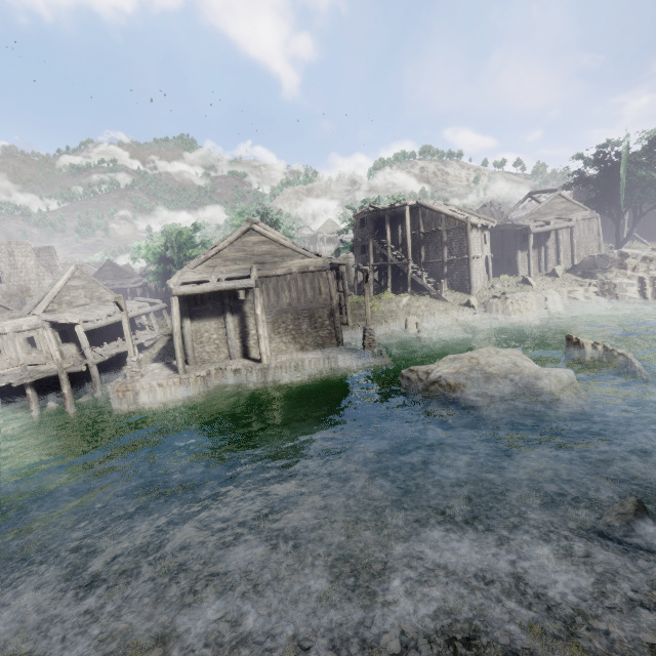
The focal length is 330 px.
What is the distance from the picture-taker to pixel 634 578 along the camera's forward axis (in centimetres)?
532

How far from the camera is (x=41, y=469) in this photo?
12.7 meters

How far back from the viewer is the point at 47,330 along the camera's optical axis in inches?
811

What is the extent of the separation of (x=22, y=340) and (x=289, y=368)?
17.2m

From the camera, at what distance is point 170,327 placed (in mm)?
31375

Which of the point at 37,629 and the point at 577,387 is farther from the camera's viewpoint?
the point at 577,387

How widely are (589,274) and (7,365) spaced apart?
4652 centimetres

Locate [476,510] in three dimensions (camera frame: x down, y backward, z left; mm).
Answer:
(4255, -7629, -3445)

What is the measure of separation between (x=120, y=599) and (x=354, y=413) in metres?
9.55

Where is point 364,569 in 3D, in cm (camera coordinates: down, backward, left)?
(465, -631, -70)

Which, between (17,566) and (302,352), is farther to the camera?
(302,352)

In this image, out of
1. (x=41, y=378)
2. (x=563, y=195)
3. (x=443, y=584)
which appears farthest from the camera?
(x=563, y=195)

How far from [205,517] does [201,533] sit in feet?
2.13

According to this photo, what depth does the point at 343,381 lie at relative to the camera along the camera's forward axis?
18.2 meters

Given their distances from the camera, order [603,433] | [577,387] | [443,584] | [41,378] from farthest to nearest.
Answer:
[41,378] > [577,387] > [603,433] > [443,584]

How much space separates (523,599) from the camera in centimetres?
521

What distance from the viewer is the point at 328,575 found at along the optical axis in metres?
6.31

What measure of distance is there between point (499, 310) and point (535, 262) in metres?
13.4

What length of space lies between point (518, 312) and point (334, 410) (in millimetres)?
18968

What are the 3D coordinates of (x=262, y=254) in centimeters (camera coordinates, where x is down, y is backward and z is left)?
(-465, -2081, 413)

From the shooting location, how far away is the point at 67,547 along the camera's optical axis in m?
8.35

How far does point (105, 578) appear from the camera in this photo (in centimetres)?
713
